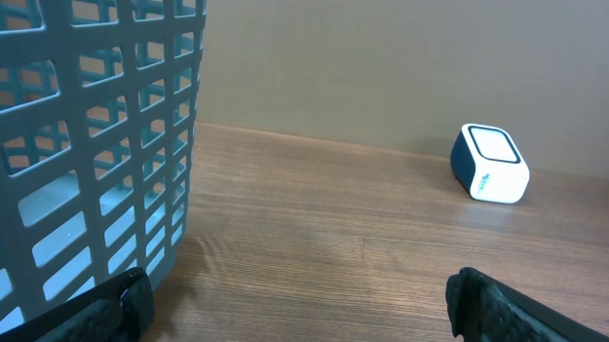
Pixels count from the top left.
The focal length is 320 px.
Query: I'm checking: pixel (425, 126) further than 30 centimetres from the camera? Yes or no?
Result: Yes.
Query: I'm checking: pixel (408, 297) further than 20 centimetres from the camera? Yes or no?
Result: Yes.
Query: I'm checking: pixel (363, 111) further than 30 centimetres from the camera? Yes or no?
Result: Yes.
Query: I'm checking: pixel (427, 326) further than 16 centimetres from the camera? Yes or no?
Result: Yes.
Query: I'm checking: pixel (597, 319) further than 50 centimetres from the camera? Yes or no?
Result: No.
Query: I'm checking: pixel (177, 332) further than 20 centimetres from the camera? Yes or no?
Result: Yes.
